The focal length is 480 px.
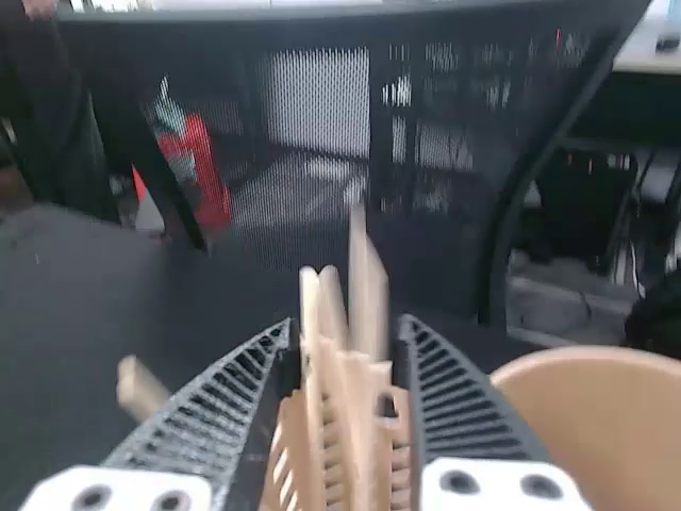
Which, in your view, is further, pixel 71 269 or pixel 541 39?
pixel 71 269

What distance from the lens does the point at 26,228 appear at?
513mm

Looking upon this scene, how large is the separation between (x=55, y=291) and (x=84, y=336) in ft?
0.246

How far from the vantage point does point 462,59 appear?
1.114 feet

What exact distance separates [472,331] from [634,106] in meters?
1.195

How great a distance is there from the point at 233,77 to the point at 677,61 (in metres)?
1.246

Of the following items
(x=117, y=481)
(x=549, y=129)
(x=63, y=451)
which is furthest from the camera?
(x=549, y=129)

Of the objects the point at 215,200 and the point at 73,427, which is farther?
the point at 215,200

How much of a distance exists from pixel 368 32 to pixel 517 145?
18.1 cm

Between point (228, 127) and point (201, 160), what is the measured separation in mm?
48

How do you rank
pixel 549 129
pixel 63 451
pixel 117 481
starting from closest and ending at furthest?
pixel 117 481
pixel 63 451
pixel 549 129

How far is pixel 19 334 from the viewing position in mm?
388

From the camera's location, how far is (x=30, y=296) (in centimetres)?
42.5

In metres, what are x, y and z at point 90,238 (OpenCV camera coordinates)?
(-0.243, -0.010, 0.484)

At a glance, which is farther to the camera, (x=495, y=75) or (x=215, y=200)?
(x=215, y=200)

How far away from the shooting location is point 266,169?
0.415 metres

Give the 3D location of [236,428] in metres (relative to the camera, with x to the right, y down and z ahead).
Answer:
(-0.018, 0.033, 0.089)

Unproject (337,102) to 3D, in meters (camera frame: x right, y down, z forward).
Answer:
(0.002, -0.108, 0.360)

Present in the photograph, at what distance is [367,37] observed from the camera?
12.33 inches

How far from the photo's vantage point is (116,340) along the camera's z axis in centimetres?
37.6

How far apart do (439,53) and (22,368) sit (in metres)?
0.377

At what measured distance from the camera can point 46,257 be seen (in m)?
0.469

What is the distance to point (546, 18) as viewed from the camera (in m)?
0.321
